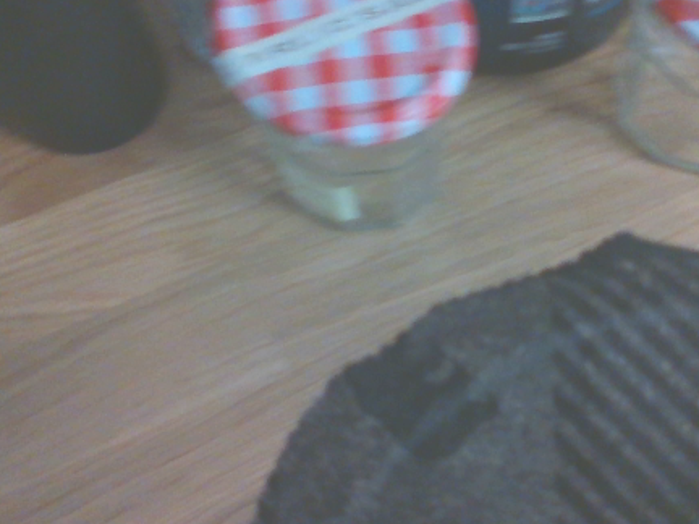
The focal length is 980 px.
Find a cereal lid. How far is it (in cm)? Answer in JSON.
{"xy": [347, 39], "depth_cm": 29.7}
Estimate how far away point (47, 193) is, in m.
0.41
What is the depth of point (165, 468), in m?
0.36
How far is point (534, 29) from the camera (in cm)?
38.7
